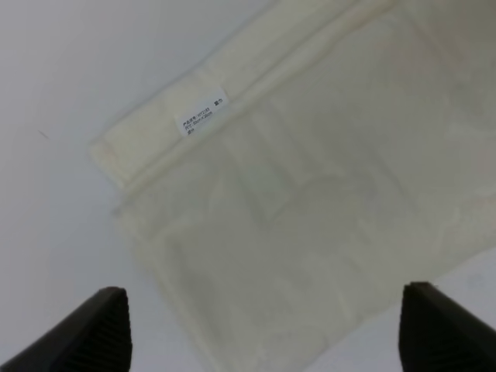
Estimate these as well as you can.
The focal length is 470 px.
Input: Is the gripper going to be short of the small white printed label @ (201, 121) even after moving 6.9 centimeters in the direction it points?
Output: yes
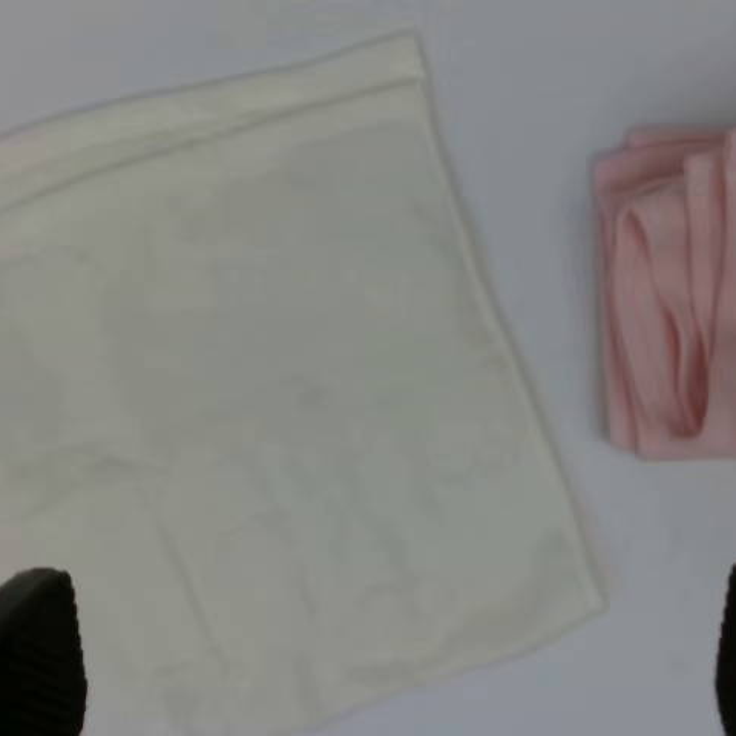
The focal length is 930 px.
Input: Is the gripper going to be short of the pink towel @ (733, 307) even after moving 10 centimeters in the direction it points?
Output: yes
